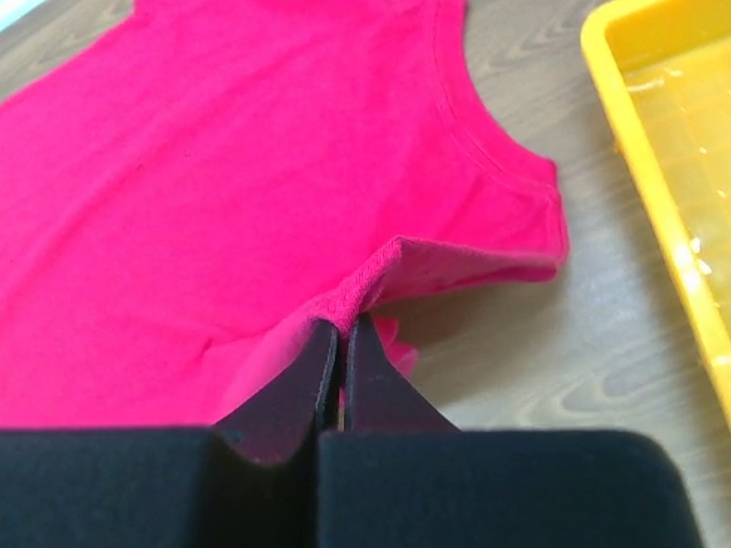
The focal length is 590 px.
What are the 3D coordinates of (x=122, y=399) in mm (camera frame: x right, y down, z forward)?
(-179, 93, 435)

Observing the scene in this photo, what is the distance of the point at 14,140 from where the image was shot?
1.743 feet

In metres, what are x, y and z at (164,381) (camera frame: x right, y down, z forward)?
(-0.145, 0.077, 0.424)

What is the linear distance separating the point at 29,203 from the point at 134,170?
11.7 centimetres

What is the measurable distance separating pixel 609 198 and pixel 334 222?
6.87 inches

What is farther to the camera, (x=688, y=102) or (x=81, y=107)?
(x=81, y=107)

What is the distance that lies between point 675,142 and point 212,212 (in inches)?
12.30

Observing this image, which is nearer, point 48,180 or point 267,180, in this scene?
point 267,180

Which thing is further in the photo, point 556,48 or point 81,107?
point 81,107

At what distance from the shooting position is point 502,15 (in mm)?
383

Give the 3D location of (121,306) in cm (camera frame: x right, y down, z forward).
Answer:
(-18.8, 2.4, 45.1)

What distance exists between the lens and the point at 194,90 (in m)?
0.464

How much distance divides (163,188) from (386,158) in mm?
185

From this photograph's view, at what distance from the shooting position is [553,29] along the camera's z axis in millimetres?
369

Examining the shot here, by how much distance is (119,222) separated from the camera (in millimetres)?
465

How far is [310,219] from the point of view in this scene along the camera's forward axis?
40.4 centimetres

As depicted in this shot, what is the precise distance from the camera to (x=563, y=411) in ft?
1.078

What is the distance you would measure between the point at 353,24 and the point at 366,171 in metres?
0.116

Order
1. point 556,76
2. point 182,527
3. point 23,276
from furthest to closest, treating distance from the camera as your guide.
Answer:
point 23,276, point 556,76, point 182,527

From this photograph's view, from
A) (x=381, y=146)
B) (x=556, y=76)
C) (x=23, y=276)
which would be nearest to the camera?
(x=556, y=76)

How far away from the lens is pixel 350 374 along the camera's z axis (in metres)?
0.104

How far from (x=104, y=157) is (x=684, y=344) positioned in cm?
44.8

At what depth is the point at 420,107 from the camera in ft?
1.276
